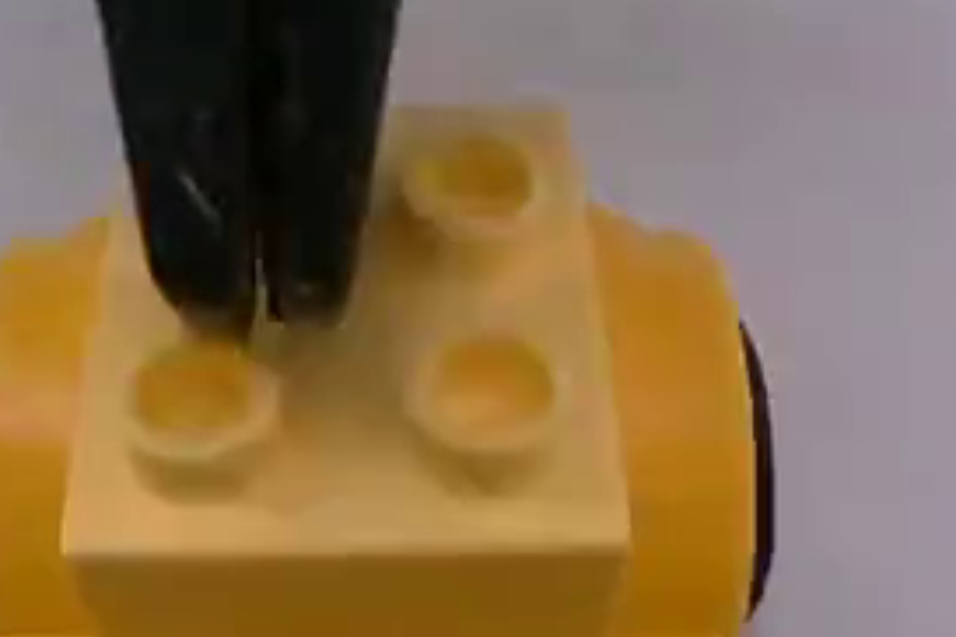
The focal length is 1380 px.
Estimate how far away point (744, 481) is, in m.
0.097
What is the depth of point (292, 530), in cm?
7.8
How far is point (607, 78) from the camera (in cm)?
16.1
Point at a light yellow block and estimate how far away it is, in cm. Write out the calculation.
Location: (372, 512)
Edges: (83, 412), (612, 403)
Size in pixels = √((612 - 83)² + (412 - 403)²) = 529 px
Real size ≈ 3.1 cm
Distance from the camera = focal length × real size / size in pixels = 1380 × 3.1 / 529 = 8.1 cm
